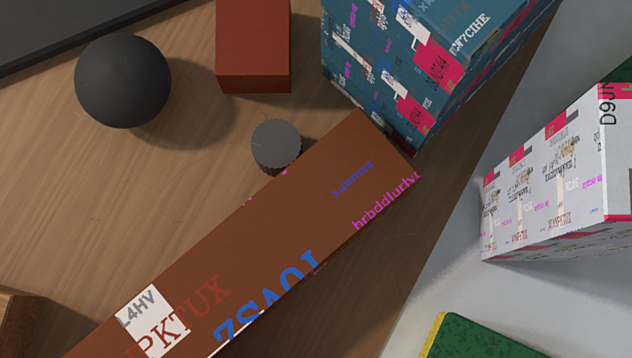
Q1. Find the real distance, not the image one, between the ball located at [122, 80] and the block located at [253, 46].
A1. It comes to 58 mm.

Q2. What's the distance from my viewpoint to the block located at [253, 46]?
A2. The camera is 390 mm from the block located at [253, 46].

Q3. What's nearer the camera in this picture, the box located at [565, 186] or the ball located at [122, 80]?
A3. The box, I think.

Q4. How far off is the cap located at [276, 145] from the box located at [565, 186]?
A4. approx 155 mm

Q5. Along the viewing direction, how far away is point [86, 31]?
A5. 416 mm.

